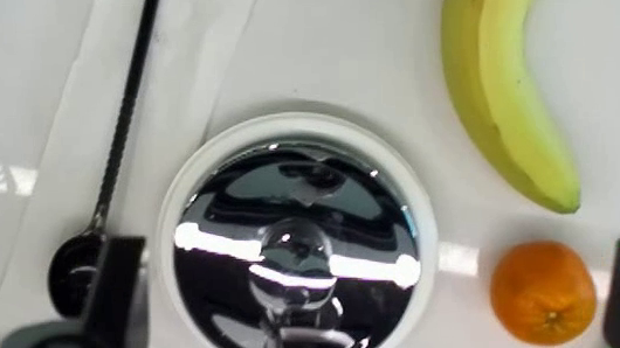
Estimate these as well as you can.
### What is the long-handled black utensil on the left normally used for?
It is normally used for stirring or serving food.

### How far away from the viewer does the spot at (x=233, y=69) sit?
44.6 cm

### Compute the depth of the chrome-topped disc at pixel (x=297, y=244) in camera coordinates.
44.1 cm

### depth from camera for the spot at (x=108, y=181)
44.6 cm

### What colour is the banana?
Yellow with a greenish tint

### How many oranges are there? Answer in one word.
One

